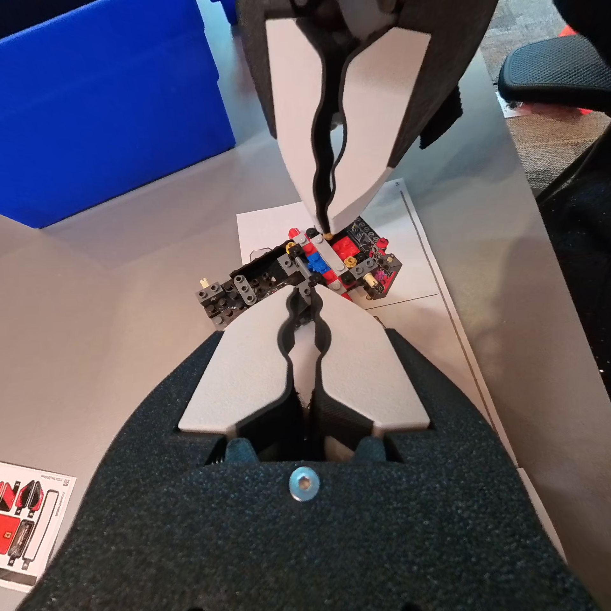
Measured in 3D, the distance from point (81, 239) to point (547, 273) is 13.4 inches.
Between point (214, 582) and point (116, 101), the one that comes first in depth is point (214, 582).
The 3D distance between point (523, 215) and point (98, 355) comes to 11.9 inches.
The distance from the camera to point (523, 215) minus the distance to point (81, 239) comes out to -1.5 inches.
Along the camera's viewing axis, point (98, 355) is 6.9 inches out.
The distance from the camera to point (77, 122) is 6.4 inches.
